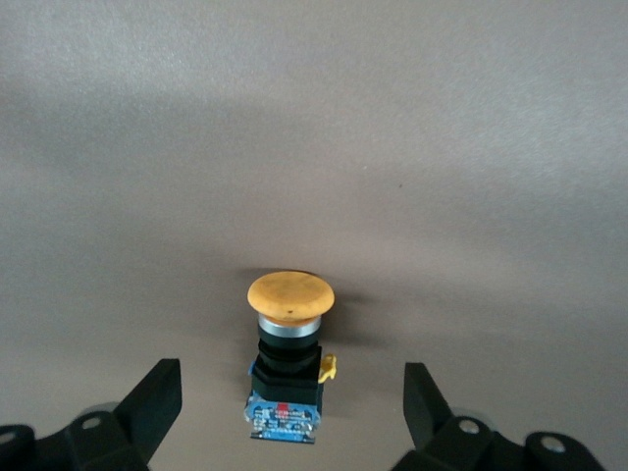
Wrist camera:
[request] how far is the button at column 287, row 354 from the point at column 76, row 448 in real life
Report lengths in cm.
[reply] around 9.1 centimetres
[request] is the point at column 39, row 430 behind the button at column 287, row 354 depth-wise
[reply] yep
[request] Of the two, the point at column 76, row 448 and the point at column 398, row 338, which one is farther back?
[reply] the point at column 398, row 338
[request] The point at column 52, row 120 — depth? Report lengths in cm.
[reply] around 17.7 centimetres
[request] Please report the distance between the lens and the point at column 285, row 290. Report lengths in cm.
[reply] around 16.9 centimetres
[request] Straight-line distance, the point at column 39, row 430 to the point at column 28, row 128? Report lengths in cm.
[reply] around 17.9 centimetres
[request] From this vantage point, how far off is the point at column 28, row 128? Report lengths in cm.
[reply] around 17.9 centimetres
